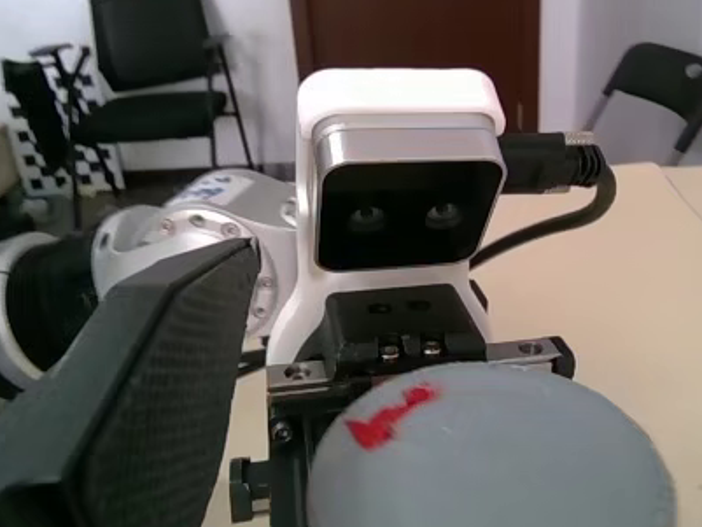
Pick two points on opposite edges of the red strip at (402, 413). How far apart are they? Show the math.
Physical size ≈ 1.2 cm
Edges: (353, 439), (438, 395)
Size in pixels = √((438 - 353)² + (439 - 395)²) = 96 px
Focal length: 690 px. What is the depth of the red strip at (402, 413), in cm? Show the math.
Depth = focal length · physical size / size in pixels = 690 · 1.2 / 96 = 8.6 cm
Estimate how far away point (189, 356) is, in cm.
7.6
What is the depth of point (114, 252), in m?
0.243
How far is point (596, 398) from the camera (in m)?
0.094
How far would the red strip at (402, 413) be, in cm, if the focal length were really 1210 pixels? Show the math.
Depth = focal length · physical size / size in pixels = 1210 · 1.2 / 96 = 15.1 cm
